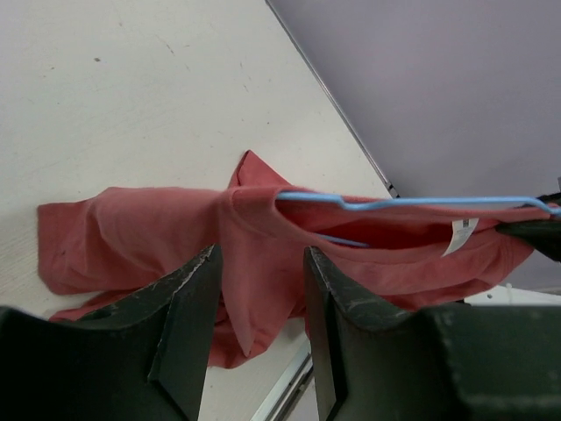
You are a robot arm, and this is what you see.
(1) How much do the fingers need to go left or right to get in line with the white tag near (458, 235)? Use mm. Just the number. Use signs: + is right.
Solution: 136
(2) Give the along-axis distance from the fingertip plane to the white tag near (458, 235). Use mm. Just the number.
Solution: 61
